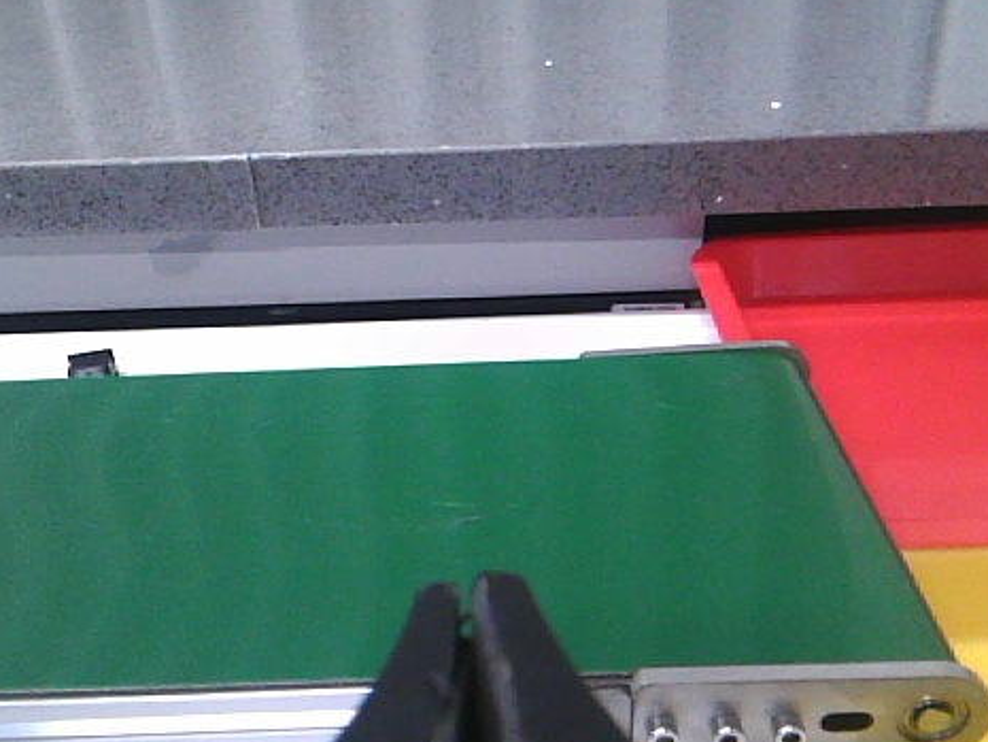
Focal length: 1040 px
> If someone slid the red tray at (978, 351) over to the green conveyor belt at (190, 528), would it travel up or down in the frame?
down
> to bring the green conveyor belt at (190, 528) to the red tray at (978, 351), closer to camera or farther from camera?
farther
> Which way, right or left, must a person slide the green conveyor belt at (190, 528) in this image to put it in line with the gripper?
right
